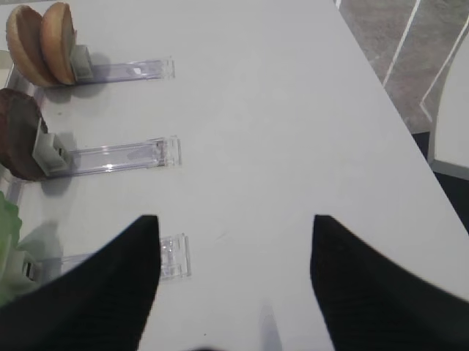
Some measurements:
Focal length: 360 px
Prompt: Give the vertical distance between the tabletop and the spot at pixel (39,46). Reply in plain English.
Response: Relative to the tabletop, the height of the spot at pixel (39,46) is 67 mm.

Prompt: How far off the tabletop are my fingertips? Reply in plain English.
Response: The tool tip's height over the tabletop is 207 mm.

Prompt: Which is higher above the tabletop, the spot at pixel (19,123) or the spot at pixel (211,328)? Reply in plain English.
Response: Of the spot at pixel (19,123) and the spot at pixel (211,328), the spot at pixel (19,123) is higher.

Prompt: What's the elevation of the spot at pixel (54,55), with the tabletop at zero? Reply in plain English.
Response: Relative to the tabletop, the height of the spot at pixel (54,55) is 66 mm.

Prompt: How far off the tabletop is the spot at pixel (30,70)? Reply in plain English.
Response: The spot at pixel (30,70) is 55 mm above the tabletop.

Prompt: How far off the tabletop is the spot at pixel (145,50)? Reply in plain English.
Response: Measured up from the tabletop, the spot at pixel (145,50) is at 0 mm.

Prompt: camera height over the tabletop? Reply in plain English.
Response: The lens's height over the tabletop is 321 mm.

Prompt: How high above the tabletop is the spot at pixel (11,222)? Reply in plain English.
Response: Measured up from the tabletop, the spot at pixel (11,222) is at 44 mm.

